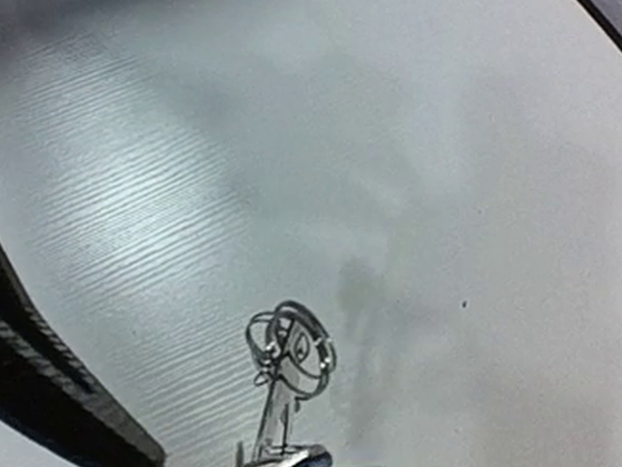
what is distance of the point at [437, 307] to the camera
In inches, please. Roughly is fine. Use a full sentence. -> The point at [437, 307] has a depth from the camera of 17 in.
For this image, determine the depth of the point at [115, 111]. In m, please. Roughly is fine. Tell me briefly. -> The depth of the point at [115, 111] is 0.46 m.
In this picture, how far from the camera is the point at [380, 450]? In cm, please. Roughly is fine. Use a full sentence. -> The z-distance from the camera to the point at [380, 450] is 39 cm.
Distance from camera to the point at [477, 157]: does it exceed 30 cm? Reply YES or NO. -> YES
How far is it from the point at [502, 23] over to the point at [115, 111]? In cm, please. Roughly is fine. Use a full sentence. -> The segment joining the point at [502, 23] and the point at [115, 111] has a length of 34 cm.
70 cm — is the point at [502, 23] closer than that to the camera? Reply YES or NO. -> YES
